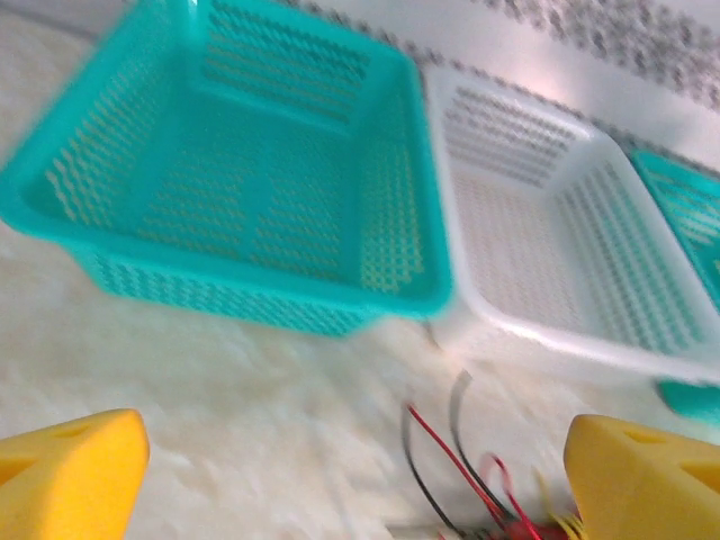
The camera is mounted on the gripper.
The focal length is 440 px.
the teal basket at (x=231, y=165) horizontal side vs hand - Left.
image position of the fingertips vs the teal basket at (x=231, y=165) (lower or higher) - Lower.
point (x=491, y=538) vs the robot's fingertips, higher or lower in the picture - Lower.
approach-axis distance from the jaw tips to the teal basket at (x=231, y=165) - 35.8 centimeters.
